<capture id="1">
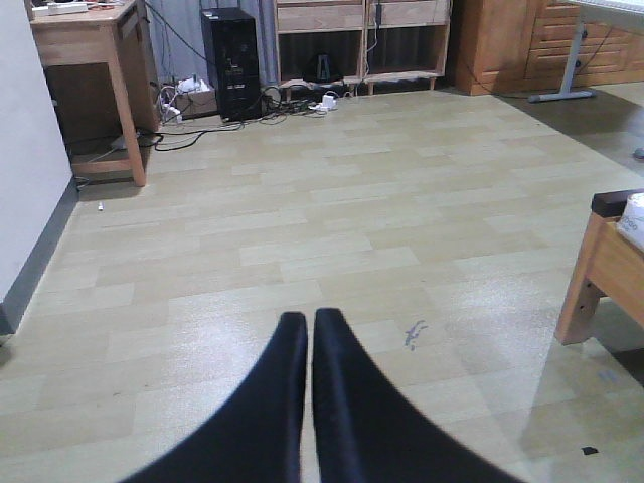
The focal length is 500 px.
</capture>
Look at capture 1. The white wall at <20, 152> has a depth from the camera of 1.6 m.
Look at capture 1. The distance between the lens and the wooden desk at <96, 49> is 2.0 m.
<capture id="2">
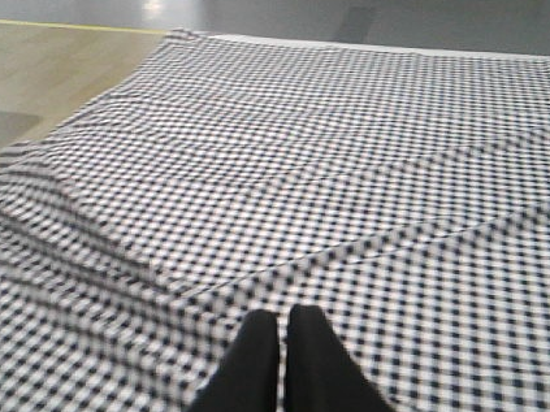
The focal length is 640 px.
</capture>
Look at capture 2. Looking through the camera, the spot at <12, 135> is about 2.4 m away.
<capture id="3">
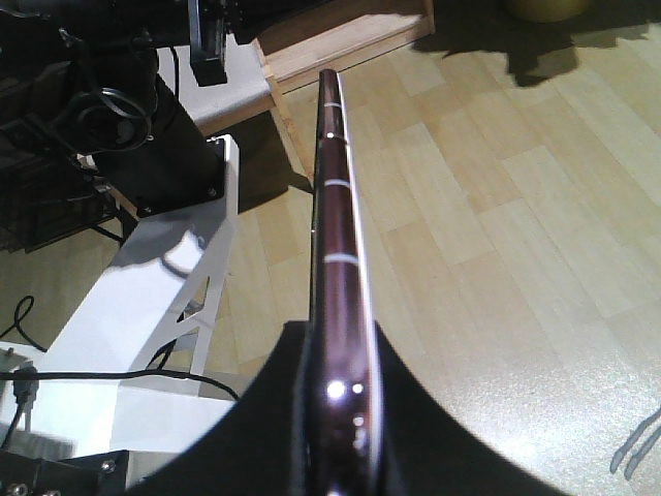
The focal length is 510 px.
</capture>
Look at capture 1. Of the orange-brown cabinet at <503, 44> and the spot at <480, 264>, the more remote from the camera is the orange-brown cabinet at <503, 44>.
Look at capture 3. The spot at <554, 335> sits 1.1 m from the camera.
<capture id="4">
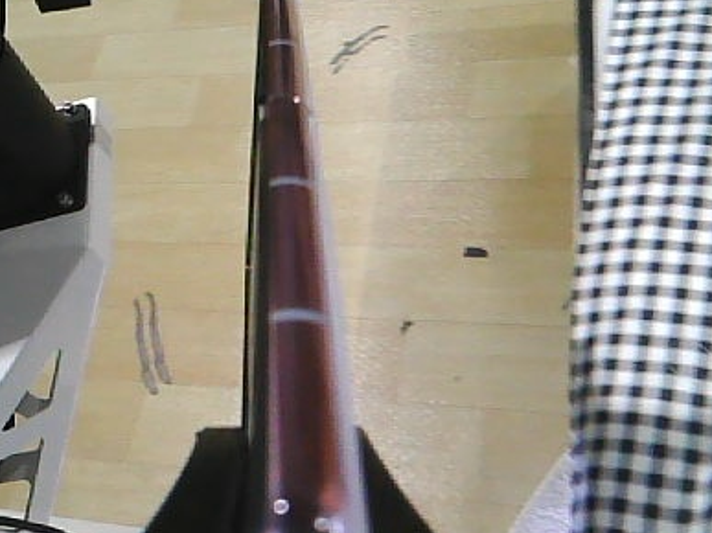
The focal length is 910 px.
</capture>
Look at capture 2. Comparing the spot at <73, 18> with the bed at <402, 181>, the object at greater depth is the spot at <73, 18>.
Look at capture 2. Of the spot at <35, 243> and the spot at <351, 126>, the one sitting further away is the spot at <351, 126>.
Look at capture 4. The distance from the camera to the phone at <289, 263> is 0.1 m.
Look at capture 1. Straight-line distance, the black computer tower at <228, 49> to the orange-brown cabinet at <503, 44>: 1.8 m.
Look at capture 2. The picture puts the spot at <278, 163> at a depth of 1.1 m.
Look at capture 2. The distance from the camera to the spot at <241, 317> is 0.8 m.
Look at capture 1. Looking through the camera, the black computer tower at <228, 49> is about 2.9 m away.
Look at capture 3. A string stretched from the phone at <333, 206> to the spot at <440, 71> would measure 1.7 m.
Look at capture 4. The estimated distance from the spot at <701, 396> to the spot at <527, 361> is 0.6 m.
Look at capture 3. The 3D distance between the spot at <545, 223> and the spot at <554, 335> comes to 0.3 m.
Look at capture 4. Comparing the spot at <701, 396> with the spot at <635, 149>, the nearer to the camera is the spot at <701, 396>.
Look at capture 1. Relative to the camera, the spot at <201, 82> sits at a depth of 3.2 m.
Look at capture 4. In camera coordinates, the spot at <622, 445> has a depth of 0.7 m.
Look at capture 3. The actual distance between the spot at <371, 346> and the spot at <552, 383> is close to 1.1 m.
